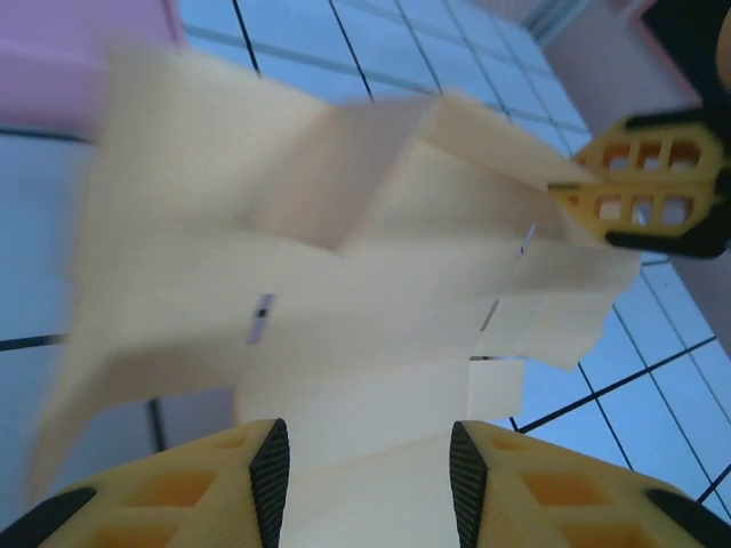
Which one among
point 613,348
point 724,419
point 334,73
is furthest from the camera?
point 724,419

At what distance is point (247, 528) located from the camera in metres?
0.066

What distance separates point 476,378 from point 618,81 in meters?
0.584

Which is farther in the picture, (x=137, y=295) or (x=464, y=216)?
(x=464, y=216)

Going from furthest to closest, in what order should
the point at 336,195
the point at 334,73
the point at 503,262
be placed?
1. the point at 334,73
2. the point at 503,262
3. the point at 336,195

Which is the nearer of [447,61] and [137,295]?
[137,295]

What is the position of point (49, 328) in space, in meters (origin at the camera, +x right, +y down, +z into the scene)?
(-0.121, 0.020, 0.173)

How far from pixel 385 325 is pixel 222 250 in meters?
0.091

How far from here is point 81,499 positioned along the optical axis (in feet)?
0.200

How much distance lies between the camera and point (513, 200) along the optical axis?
20.8cm

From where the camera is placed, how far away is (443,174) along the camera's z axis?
0.583 feet

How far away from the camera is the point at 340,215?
11.2cm

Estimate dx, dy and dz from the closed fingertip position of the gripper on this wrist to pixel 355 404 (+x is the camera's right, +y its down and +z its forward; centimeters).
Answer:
(-0.5, 2.5, 11.6)

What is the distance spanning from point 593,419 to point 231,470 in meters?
0.323

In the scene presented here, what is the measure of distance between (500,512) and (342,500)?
0.514ft

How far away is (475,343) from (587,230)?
0.096 meters

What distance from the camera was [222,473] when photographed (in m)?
0.068

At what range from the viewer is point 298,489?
0.629 feet

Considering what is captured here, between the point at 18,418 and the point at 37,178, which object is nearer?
the point at 18,418

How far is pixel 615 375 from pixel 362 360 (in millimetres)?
265

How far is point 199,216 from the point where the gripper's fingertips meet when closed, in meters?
0.074

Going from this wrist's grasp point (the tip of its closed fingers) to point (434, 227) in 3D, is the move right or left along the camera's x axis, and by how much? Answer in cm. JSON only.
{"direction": "right", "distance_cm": 2.9}

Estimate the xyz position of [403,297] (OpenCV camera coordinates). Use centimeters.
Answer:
(1.8, 0.9, 20.0)

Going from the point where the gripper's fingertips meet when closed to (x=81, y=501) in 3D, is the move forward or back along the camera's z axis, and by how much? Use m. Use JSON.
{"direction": "back", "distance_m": 0.033}

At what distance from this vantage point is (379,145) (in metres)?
0.109

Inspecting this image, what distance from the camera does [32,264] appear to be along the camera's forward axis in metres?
0.180

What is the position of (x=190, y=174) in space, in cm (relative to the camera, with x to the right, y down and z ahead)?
(-4.4, -2.6, 11.5)
